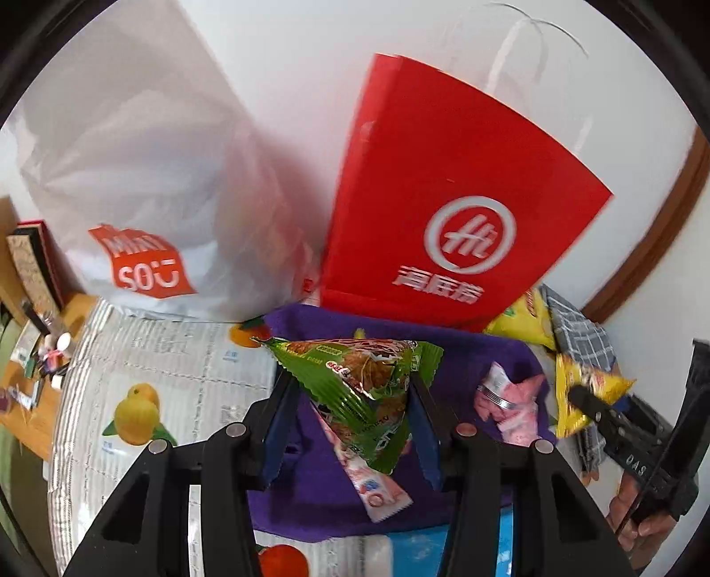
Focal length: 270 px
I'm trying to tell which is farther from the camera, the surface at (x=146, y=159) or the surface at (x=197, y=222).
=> The surface at (x=197, y=222)
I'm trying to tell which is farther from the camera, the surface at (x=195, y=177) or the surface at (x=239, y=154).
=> The surface at (x=239, y=154)
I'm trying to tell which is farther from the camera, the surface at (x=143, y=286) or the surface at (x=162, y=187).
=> The surface at (x=143, y=286)
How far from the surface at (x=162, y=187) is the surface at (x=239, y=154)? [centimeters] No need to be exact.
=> ~6 cm
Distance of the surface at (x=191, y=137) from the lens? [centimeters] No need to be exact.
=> ~11 cm
